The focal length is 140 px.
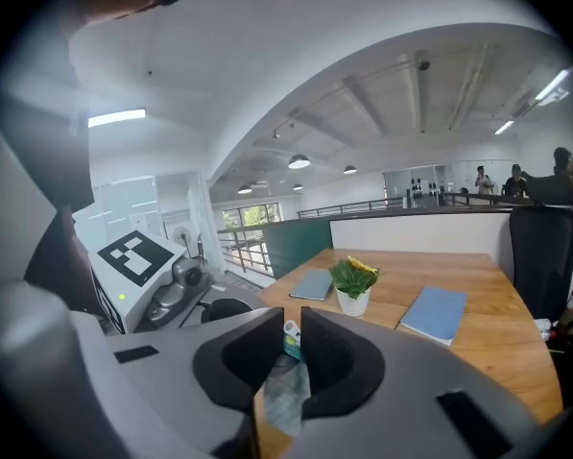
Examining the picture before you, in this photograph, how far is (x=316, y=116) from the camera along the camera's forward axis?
3.041 meters

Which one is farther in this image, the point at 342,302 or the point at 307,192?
the point at 307,192

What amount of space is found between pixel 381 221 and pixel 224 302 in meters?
0.877

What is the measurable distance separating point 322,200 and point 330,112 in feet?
10.684

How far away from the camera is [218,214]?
4.827 meters

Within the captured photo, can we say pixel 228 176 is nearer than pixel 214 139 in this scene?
No

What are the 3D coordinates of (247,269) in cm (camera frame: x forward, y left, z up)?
(273.7, 77.7, -77.8)

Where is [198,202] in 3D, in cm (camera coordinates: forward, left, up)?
(305.2, 203.3, 64.1)

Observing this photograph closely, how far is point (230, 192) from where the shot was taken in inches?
197.35

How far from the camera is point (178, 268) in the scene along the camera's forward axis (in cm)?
11.3

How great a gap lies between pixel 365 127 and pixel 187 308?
17.157ft

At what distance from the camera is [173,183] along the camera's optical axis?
9.421 feet

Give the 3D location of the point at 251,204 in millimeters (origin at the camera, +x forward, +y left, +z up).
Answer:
(5370, 1303, 962)

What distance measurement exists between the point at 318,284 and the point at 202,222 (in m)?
3.399

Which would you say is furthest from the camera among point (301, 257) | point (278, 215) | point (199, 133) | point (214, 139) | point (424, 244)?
point (278, 215)

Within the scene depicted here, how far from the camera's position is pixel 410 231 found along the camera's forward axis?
0.636 metres

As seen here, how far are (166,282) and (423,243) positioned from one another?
0.974 metres

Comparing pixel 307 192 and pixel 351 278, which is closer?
pixel 351 278

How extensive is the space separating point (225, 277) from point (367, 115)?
5360 millimetres

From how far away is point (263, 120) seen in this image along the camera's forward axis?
54.98 inches

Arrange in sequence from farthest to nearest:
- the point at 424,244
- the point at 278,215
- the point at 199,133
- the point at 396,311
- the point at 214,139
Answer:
1. the point at 278,215
2. the point at 199,133
3. the point at 214,139
4. the point at 424,244
5. the point at 396,311

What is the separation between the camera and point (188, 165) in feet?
8.434

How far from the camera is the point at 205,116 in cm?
210.1
